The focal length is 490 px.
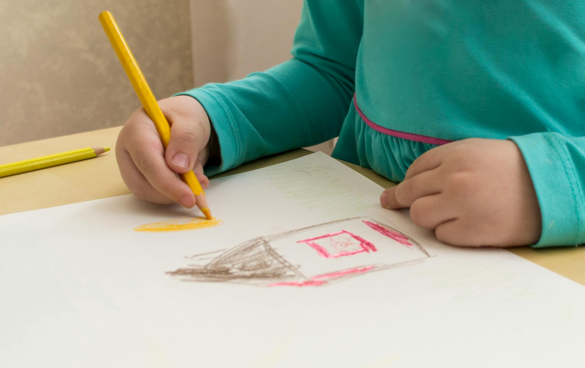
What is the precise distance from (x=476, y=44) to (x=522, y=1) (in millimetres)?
40

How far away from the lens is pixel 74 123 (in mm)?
1487

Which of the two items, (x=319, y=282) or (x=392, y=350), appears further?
(x=319, y=282)

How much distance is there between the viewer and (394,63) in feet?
1.36

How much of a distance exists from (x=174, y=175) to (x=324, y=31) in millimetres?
275

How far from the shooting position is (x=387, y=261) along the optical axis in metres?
0.29

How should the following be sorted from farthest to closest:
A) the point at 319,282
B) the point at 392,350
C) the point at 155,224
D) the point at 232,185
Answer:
the point at 232,185 → the point at 155,224 → the point at 319,282 → the point at 392,350

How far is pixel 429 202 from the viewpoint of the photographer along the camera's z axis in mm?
320

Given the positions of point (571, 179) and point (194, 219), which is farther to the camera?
point (194, 219)

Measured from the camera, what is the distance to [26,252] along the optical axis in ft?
1.03

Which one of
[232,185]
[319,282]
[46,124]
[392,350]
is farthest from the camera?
[46,124]

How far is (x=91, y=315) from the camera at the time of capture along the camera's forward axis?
0.25 m

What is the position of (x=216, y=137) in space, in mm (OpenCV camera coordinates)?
(-71, -43, 460)

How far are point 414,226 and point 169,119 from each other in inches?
8.4

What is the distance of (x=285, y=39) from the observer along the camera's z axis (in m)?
1.15

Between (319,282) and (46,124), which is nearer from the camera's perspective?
(319,282)

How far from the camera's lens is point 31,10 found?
52.7 inches

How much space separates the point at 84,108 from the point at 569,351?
151cm

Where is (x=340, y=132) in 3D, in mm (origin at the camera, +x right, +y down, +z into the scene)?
(55, -59, 565)

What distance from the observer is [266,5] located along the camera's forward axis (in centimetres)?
121

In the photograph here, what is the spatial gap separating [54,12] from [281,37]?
681 mm

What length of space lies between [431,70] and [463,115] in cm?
4

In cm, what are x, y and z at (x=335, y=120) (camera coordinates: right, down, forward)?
(5, -7, 57)
